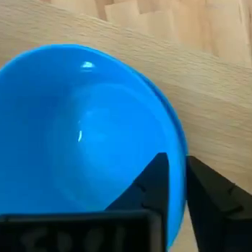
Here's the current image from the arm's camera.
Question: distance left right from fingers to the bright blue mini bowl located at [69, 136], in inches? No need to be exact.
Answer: Should be 3 inches left.

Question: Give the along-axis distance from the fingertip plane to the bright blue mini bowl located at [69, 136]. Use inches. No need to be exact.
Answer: Looks like 2 inches.

